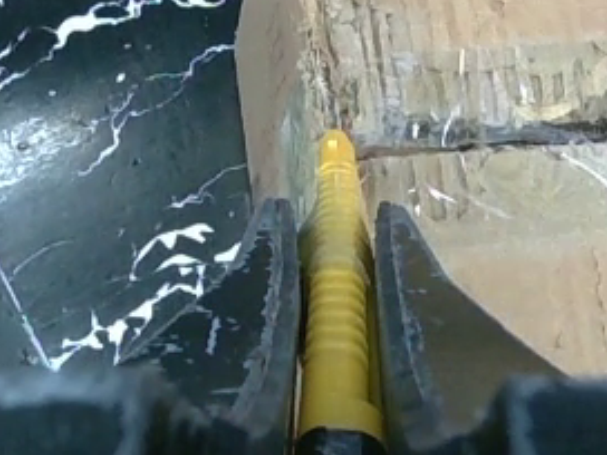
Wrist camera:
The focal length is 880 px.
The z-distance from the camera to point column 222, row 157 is 39.5cm.
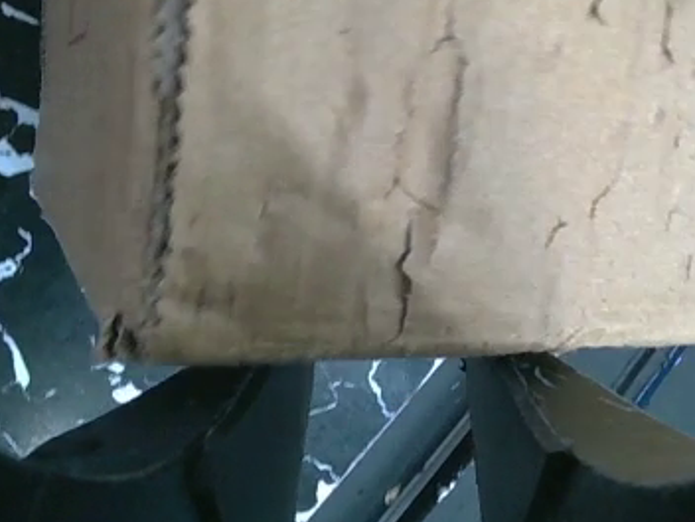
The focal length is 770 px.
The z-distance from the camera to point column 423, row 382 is 32.2cm.
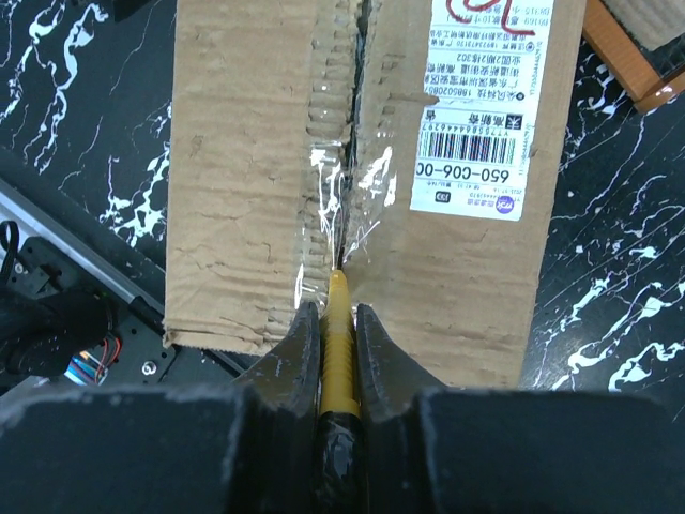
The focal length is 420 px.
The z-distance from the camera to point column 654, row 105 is 31.1cm.
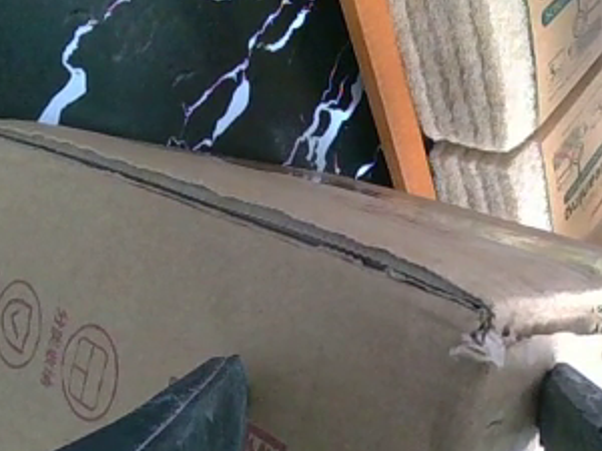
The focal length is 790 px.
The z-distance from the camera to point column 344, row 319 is 13.8cm.
